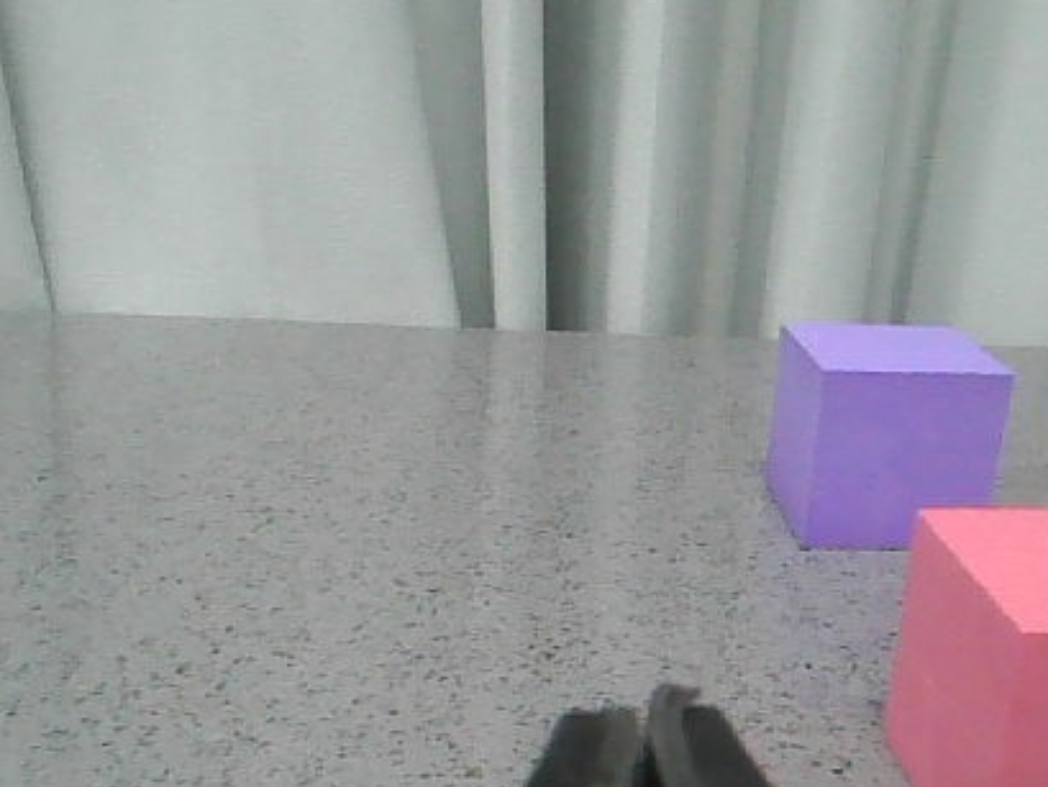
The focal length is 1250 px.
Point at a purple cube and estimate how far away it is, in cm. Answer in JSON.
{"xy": [887, 414], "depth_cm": 38.7}
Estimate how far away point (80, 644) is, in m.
0.321
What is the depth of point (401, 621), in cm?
34.1
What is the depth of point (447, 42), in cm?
61.7
